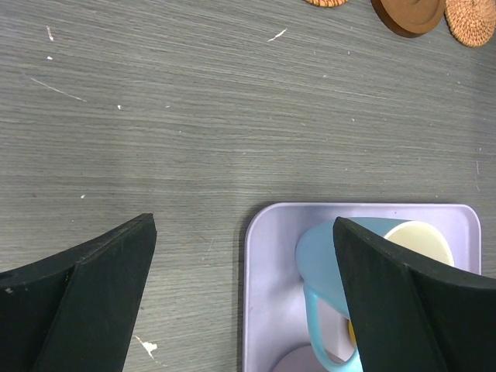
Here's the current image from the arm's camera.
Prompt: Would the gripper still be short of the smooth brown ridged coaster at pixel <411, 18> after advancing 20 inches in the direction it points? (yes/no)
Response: No

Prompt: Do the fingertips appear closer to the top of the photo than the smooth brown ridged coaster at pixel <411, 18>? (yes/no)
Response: No.

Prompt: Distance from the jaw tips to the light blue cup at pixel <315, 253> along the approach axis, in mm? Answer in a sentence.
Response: Counting only the direction the gripper points, the light blue cup at pixel <315, 253> is ahead of the jaw tips by 34 millimeters.

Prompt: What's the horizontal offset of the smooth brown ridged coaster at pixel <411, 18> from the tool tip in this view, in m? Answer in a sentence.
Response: The side-to-side move that centers the gripper on the smooth brown ridged coaster at pixel <411, 18> is 0.184 meters right.

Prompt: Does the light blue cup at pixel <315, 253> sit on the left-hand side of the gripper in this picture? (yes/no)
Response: No

